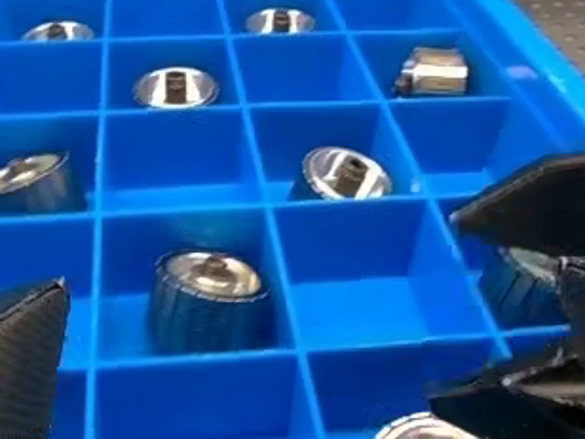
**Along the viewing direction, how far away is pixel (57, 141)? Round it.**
Around 0.26 metres

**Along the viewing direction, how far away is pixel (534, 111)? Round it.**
Around 0.27 metres

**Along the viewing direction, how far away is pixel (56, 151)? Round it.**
Around 0.26 metres

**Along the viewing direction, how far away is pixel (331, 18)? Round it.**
Around 0.33 metres

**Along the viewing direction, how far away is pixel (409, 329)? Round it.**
Around 0.24 metres

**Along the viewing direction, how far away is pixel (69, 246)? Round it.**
Around 0.22 metres

